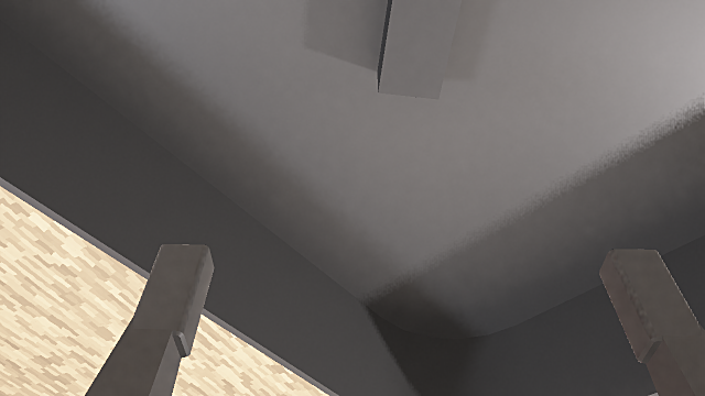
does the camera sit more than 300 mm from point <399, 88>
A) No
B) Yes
A)
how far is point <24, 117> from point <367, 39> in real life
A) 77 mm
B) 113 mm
B)
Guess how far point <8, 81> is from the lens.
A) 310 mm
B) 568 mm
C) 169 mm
C)
